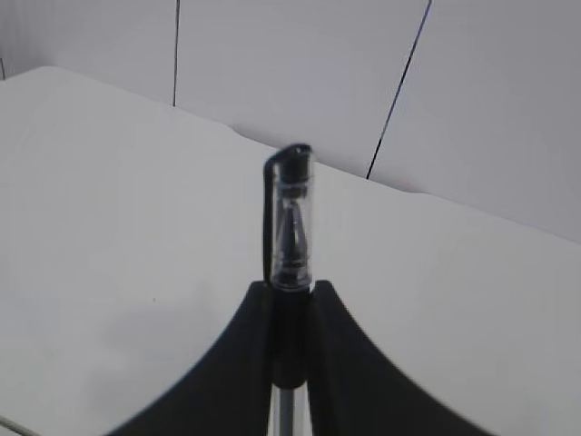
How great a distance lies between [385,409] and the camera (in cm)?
6.5

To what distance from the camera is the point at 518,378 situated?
50.7cm

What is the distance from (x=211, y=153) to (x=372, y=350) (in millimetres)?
714

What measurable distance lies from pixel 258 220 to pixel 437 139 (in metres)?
0.325

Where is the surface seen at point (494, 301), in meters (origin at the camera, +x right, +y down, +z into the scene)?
(0.272, 0.135, 0.604)

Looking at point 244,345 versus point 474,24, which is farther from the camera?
point 474,24

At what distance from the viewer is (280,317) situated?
10.9 centimetres

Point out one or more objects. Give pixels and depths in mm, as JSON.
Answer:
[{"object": "capped pen", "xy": [290, 222], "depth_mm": 106}]

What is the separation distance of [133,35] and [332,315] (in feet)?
2.797

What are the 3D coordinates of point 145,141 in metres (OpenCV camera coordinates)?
(-0.250, -0.102, 0.764)

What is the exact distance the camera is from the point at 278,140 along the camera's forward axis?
83.7cm

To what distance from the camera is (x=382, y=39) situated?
26.46 inches

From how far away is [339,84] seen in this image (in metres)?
0.735

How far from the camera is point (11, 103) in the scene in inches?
30.69

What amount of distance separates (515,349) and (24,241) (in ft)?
1.969

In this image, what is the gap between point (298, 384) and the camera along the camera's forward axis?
115 mm

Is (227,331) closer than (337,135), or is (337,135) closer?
(227,331)

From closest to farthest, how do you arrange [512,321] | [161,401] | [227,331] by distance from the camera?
[161,401]
[227,331]
[512,321]
